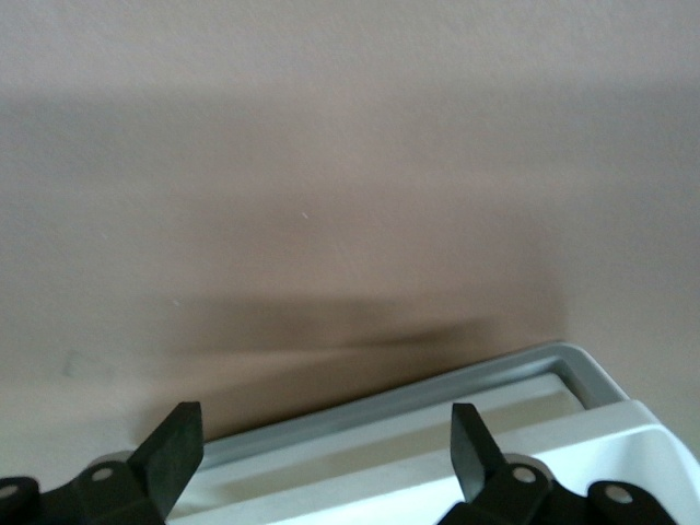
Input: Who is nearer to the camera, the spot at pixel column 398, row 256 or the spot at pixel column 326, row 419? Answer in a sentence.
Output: The closer one is the spot at pixel column 398, row 256.
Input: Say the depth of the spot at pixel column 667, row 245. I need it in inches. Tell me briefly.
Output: Roughly 8.1 inches from the viewpoint.
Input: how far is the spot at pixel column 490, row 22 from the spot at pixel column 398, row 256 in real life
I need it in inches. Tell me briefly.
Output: roughly 4.0 inches
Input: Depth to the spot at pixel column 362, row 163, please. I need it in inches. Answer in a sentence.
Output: The depth is 7.2 inches.
